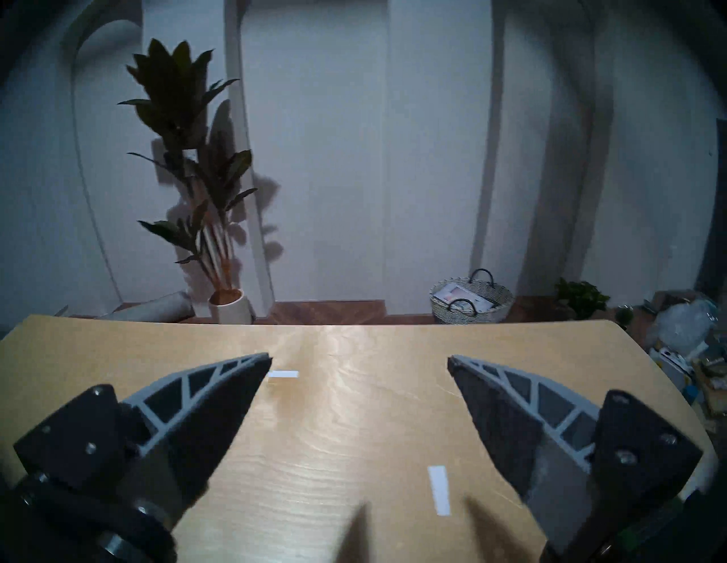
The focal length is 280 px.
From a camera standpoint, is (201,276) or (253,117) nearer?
(253,117)

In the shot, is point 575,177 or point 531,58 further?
point 575,177

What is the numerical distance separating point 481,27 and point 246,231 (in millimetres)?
1635

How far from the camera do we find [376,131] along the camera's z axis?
1486mm

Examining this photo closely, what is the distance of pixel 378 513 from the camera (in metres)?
0.199

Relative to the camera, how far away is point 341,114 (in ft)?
4.756

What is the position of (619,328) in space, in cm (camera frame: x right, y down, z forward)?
(43.1, 8.0, 38.9)

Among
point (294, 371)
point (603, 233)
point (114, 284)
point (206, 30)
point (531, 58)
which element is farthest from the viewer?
point (114, 284)

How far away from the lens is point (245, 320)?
5.343 ft

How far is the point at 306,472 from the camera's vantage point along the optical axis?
232 millimetres

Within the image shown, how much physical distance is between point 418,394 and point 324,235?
5.023 ft

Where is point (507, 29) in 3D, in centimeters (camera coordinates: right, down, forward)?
(82.3, -139.2, 122.6)

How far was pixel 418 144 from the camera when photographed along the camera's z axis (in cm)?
135.4

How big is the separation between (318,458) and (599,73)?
2267 mm

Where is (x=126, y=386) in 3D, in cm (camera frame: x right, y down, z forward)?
(-30.2, 13.9, 30.9)

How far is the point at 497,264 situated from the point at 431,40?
1378mm

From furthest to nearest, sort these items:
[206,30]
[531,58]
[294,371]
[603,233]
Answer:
[603,233] → [531,58] → [206,30] → [294,371]

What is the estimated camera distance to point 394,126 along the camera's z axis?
1.320 meters

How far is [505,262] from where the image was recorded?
71.93 inches

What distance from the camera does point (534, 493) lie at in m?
0.062

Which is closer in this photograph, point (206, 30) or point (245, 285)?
point (206, 30)

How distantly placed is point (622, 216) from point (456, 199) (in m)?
1.137

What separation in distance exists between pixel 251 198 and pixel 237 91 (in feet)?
1.910
